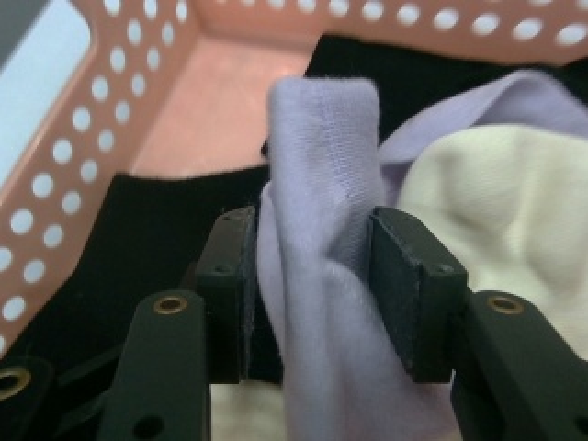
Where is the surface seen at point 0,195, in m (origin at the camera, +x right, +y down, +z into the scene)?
(-0.100, -0.008, 0.133)

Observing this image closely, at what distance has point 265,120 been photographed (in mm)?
184

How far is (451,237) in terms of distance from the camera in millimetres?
117

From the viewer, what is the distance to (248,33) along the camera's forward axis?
20.0cm

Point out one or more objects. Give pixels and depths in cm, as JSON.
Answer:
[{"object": "black cloth", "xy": [124, 239], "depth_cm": 15.9}, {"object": "cream cloth", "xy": [528, 221], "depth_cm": 11.0}]

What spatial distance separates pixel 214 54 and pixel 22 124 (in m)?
0.10

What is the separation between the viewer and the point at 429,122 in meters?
0.13

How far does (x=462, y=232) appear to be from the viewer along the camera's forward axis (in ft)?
0.39

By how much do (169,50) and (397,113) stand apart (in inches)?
4.34

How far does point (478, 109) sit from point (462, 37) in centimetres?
6.0

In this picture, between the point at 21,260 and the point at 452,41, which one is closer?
the point at 21,260

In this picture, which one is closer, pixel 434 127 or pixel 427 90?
pixel 434 127

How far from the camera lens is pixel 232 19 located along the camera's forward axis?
19.6cm

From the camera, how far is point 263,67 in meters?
0.20

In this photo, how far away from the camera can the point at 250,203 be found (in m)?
0.16

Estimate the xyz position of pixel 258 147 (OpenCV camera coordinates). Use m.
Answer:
(-0.016, -0.033, 0.179)

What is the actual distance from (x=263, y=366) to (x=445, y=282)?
0.09m
